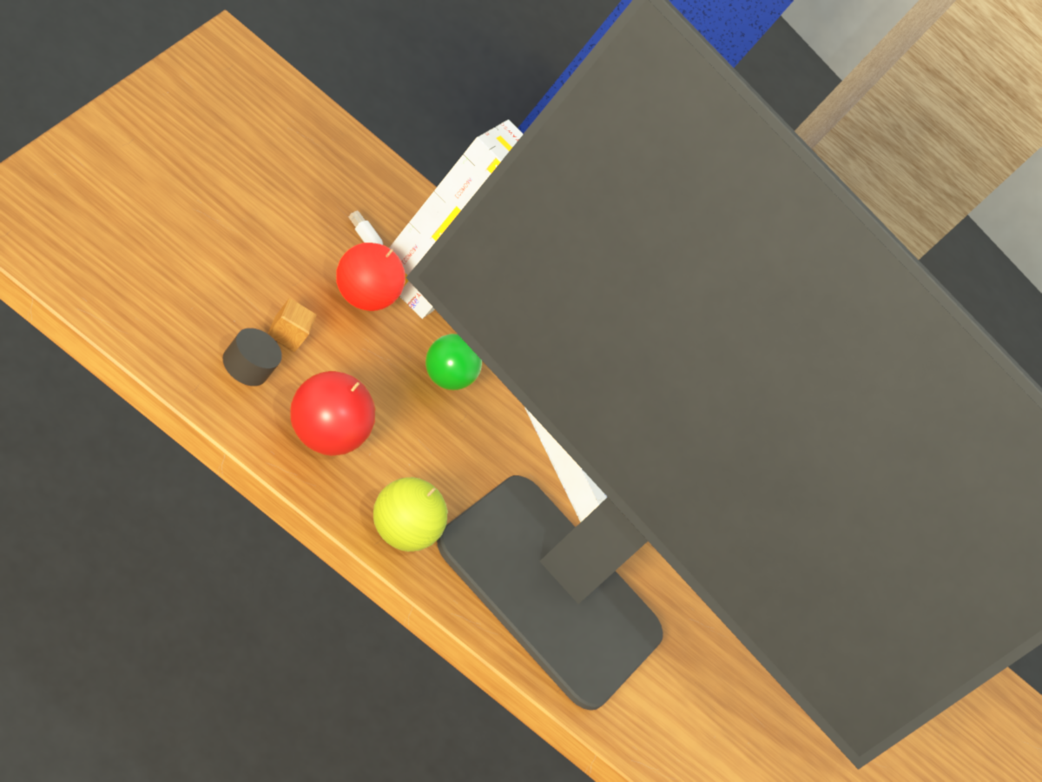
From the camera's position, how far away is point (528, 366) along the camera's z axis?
155.6cm

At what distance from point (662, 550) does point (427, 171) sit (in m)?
1.778

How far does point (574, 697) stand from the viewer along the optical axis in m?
1.557

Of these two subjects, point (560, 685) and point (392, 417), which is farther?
point (392, 417)

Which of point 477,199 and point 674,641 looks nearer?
point 477,199

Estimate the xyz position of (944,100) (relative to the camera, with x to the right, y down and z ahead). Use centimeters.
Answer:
(84.2, -57.8, 341.0)

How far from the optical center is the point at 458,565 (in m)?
1.573

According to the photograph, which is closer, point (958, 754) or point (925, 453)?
point (925, 453)

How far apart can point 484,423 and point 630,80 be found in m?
0.455

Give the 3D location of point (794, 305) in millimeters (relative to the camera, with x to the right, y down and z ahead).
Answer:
(224, -70, 1403)

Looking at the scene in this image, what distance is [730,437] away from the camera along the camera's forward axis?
4.843ft

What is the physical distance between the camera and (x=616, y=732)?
1.572 metres

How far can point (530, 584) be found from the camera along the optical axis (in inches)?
63.49

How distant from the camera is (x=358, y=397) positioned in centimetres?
153.9

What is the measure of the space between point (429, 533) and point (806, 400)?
353 millimetres

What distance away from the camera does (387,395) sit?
167.6 cm

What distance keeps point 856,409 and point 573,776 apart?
1215 millimetres
